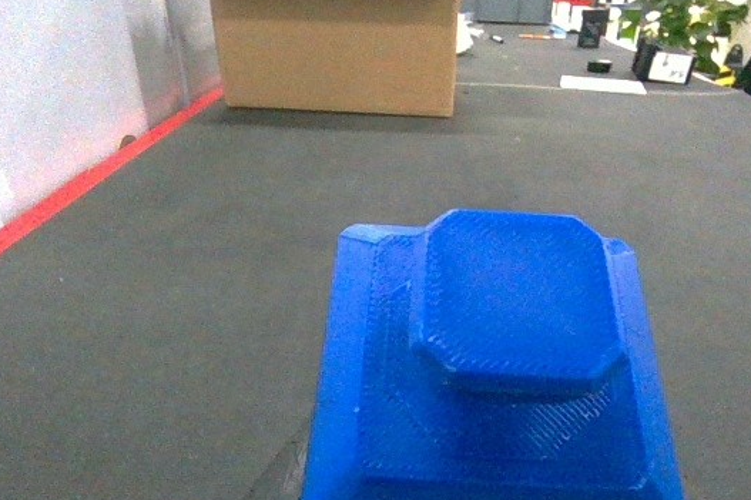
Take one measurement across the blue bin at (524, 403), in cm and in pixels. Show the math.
Actual size ≈ 4.3 cm
Edge pixels: (318, 403), (663, 403)
Apparent size = 663 - 318 = 345 px
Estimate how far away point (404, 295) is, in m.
0.074
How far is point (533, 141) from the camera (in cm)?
102.5
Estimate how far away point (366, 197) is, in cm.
76.8
